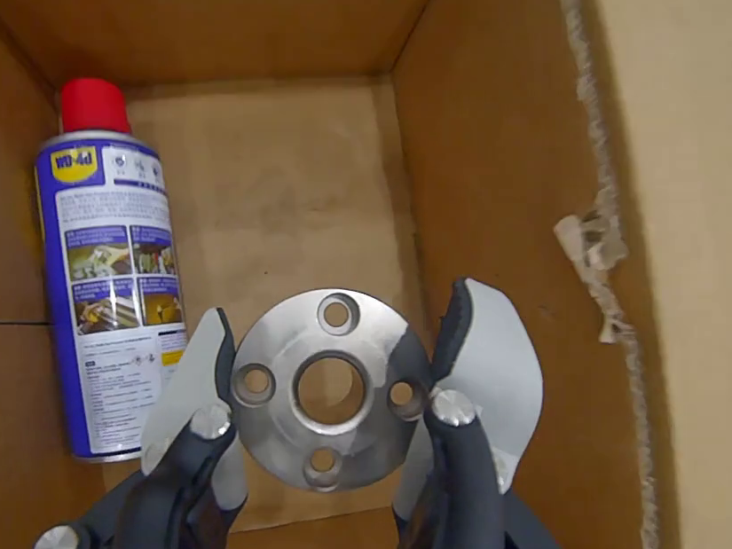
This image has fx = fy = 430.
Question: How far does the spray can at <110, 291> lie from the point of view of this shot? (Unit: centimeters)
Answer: I'd say 19.6 cm.

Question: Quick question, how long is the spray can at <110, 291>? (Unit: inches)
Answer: It's 7.5 in long.

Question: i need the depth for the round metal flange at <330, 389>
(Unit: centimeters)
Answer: It's about 27.0 cm away.

